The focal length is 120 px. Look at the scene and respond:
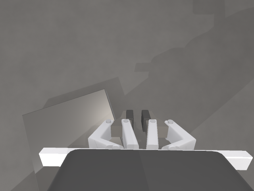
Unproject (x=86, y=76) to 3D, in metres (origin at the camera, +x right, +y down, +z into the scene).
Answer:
(-0.078, -0.035, 0.231)

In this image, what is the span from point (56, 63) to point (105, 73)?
94 mm

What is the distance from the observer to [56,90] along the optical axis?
22.4 cm

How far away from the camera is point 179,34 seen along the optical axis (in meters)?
0.26

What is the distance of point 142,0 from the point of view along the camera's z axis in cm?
26.4

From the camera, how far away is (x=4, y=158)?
20.1 centimetres

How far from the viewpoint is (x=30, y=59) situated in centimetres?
22.9

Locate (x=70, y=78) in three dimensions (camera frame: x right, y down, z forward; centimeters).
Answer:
(-10.7, -3.3, 22.9)

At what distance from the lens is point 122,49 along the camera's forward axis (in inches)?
9.62

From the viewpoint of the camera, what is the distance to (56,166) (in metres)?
0.17

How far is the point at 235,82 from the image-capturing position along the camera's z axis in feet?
0.82

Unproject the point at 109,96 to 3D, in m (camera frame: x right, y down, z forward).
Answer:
(-0.034, 0.001, 0.229)

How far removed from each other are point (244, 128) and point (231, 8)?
0.25 m

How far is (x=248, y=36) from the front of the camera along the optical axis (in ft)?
0.88
